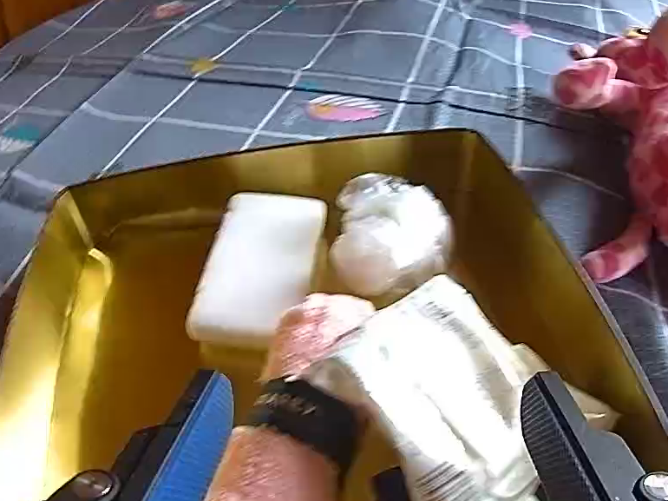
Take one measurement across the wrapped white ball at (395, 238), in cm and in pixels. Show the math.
True size ≈ 6.3 cm
Endpoints: (340, 232), (452, 246)
Size in pixels = sqrt((452 - 340)^2 + (246 - 232)^2) = 113 px
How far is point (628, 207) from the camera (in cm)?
35.8
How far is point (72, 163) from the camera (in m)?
0.393
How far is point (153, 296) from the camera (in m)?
0.297
